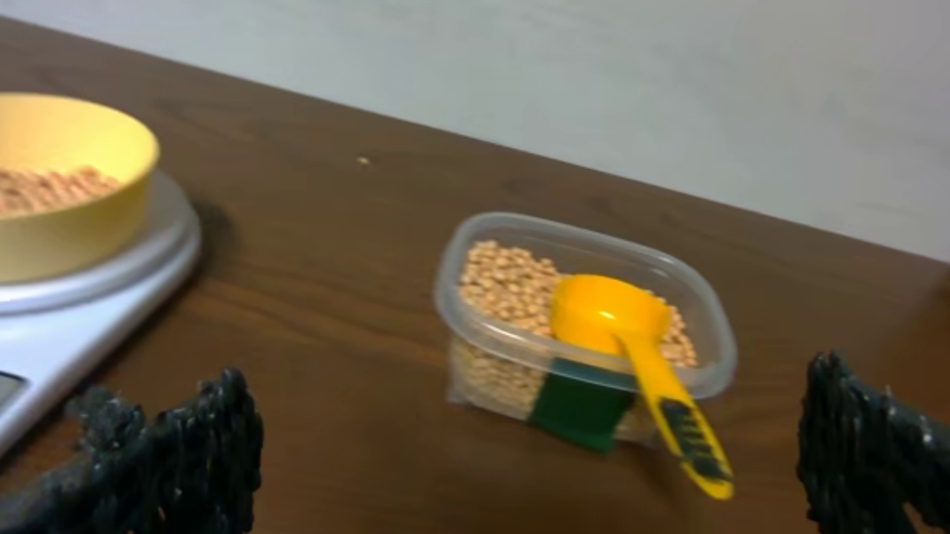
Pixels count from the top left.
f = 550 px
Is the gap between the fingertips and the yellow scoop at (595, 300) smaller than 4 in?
no
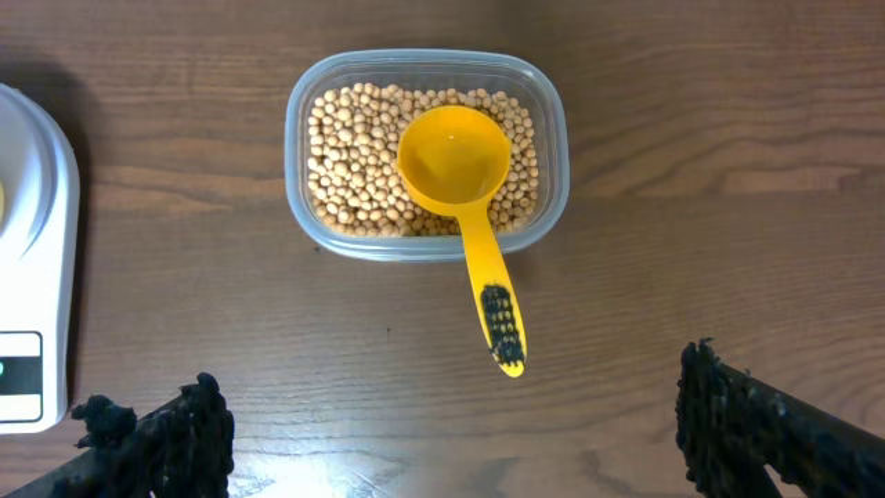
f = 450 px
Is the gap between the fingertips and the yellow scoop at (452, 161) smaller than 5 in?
no
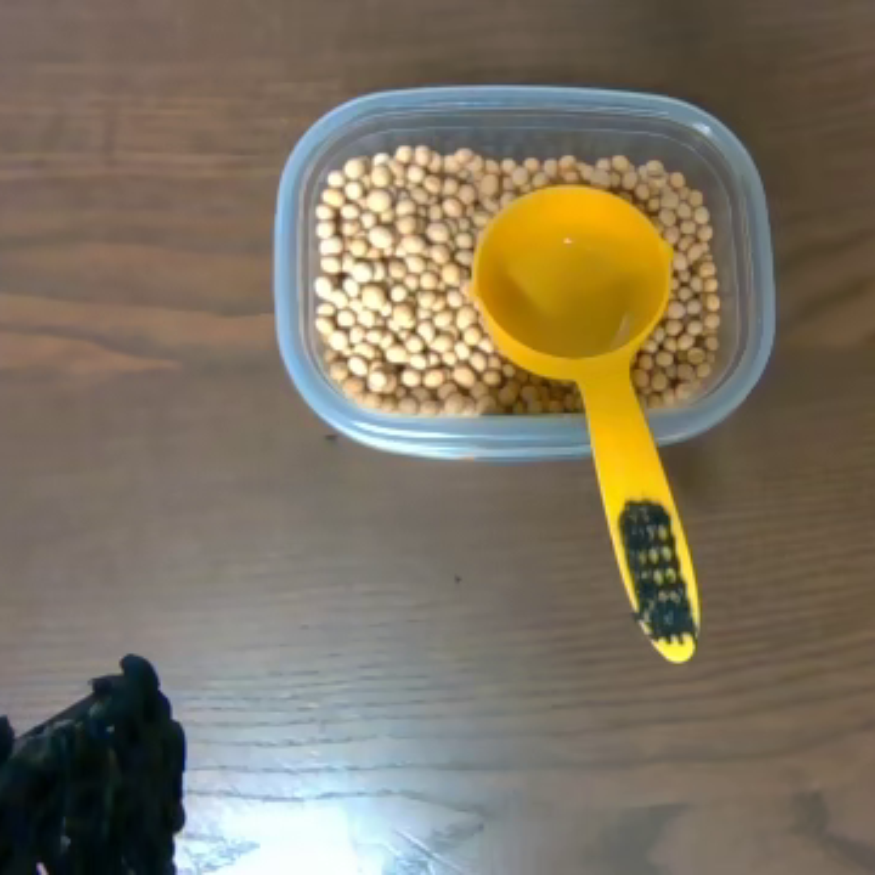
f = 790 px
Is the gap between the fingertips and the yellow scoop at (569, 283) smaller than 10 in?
yes
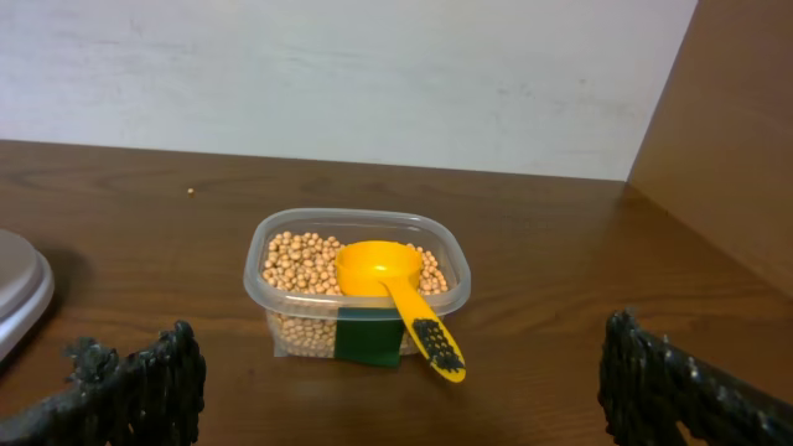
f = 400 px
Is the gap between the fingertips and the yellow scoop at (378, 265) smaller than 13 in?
yes
